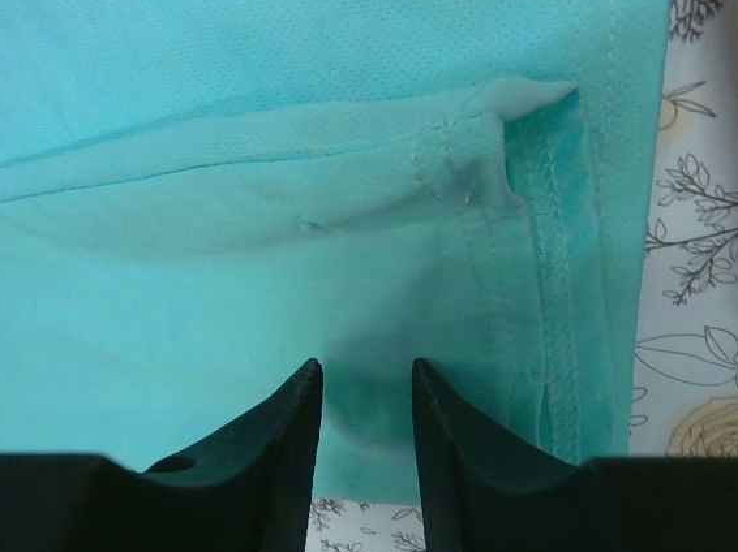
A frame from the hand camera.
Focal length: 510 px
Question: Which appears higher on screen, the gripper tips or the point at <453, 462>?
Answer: the gripper tips

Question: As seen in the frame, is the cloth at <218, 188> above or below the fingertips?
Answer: above

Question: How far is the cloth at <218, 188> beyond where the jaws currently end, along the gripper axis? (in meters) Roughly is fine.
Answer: 0.03 meters

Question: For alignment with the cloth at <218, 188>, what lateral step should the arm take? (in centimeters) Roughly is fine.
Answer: 4 centimeters to the left

